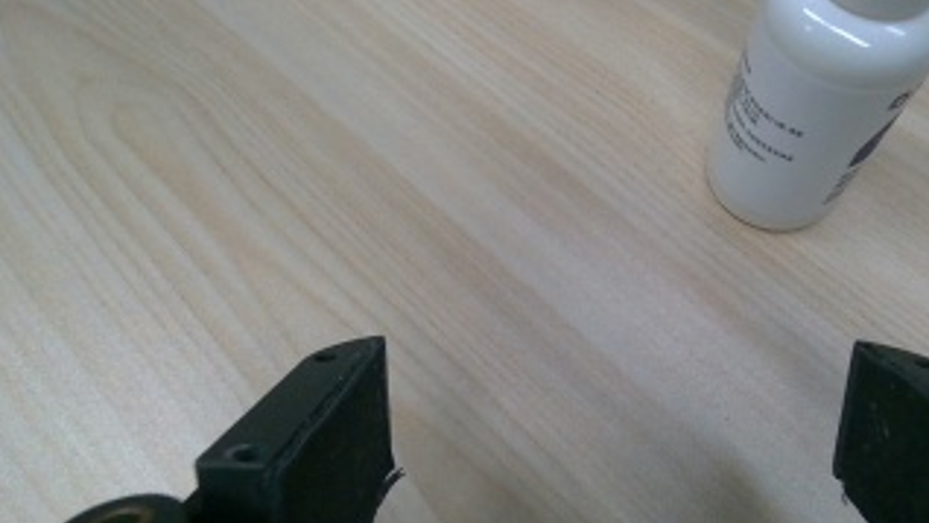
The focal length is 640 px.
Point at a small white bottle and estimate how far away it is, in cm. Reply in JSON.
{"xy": [851, 33], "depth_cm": 9.8}
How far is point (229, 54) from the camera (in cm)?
16.4
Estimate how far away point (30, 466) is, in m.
0.124
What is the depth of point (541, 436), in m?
0.127
